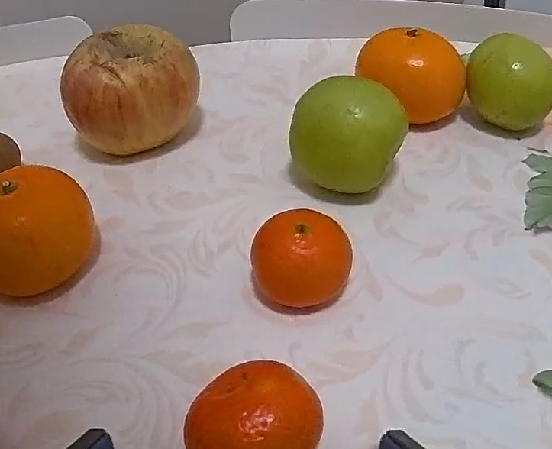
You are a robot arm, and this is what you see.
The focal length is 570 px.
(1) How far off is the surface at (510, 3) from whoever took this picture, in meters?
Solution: 0.421 m.
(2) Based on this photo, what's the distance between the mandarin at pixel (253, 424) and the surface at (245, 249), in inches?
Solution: Close to 4.1 in.
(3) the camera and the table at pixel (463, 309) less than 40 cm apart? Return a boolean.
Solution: true
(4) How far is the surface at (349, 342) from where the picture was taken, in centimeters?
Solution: Looks like 19.6 cm.
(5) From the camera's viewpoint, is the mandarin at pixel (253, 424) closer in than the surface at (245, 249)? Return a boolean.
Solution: true
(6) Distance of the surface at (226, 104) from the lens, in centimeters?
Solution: Depth: 33.3 cm.
